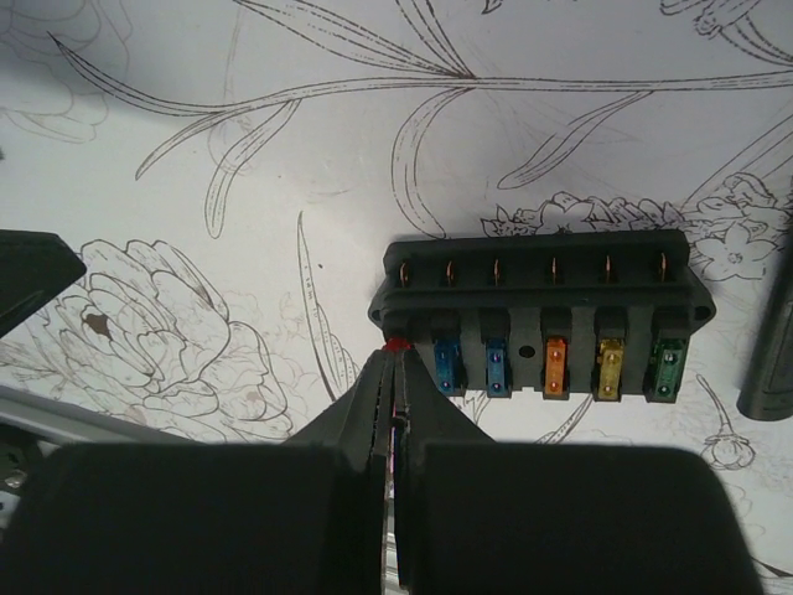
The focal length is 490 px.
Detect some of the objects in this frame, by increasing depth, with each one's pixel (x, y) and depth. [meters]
black fuse box: [610, 316]; 0.136 m
yellow fuse: [611, 352]; 0.137 m
green fuse: [667, 362]; 0.138 m
yellow fuse: [555, 367]; 0.144 m
blue fuse: [496, 350]; 0.146 m
blue fuse: [447, 356]; 0.151 m

